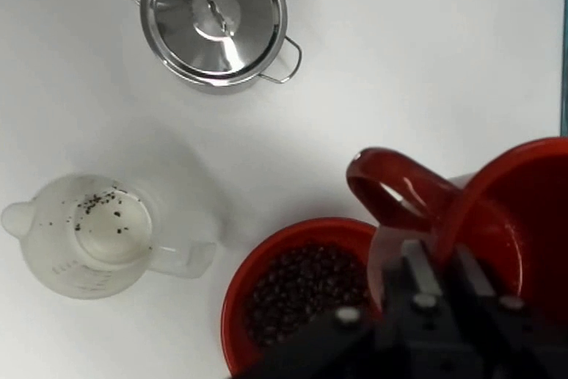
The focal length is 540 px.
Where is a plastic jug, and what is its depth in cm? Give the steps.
Pixel: (100, 231)
Edge pixels: (22, 249), (208, 210)
Span in pixels = √((208 − 22)² + (249 − 210)²) = 190 px
Physical span ≈ 14.1 cm
Distance = focal length × physical span / span in pixels = 540 × 14.1 / 190 = 40.1 cm
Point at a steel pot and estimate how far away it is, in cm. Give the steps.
Pixel: (211, 0)
Edge pixels: (142, 23), (286, 23)
Span in pixels = 286 − 142 = 144 px
Physical span ≈ 9.7 cm
Distance = focal length × physical span / span in pixels = 540 × 9.7 / 144 = 36.4 cm
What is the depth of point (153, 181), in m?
0.43
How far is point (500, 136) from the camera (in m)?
0.48
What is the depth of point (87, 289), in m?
0.35
